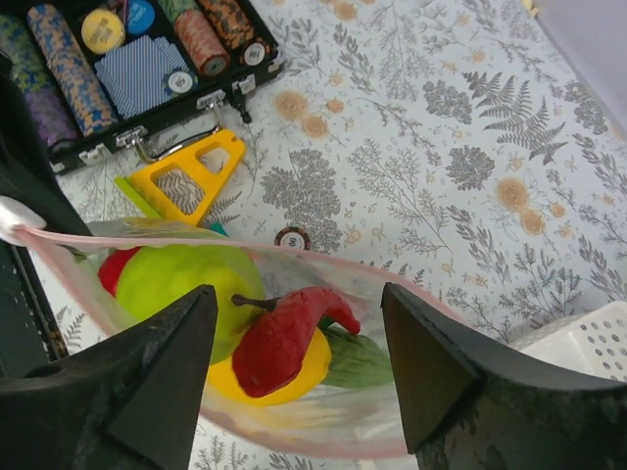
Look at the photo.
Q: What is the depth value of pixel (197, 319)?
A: 12.2 centimeters
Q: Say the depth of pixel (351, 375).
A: 15.2 centimeters
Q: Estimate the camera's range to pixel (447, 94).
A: 54.4 centimeters
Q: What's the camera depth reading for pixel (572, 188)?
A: 52.8 centimeters
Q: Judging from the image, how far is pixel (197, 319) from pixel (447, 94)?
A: 51.1 centimeters
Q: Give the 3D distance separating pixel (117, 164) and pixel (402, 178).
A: 33.0 centimeters
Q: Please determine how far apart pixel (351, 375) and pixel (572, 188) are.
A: 49.6 centimeters
